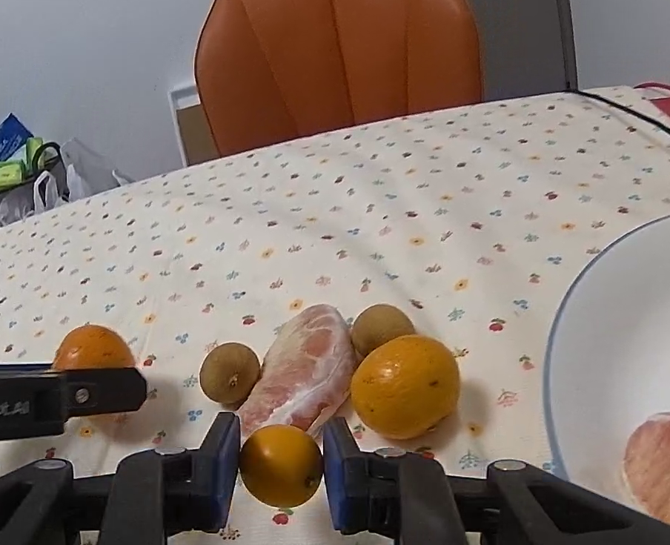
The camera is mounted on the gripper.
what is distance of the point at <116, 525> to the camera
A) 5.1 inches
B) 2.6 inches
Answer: B)
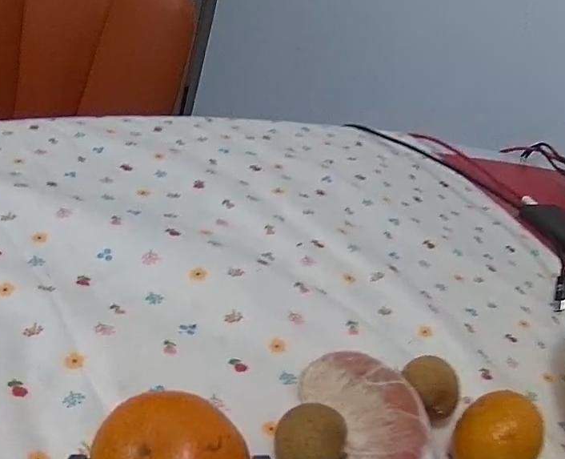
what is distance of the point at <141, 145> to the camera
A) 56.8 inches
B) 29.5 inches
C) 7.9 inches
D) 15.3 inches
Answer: D)
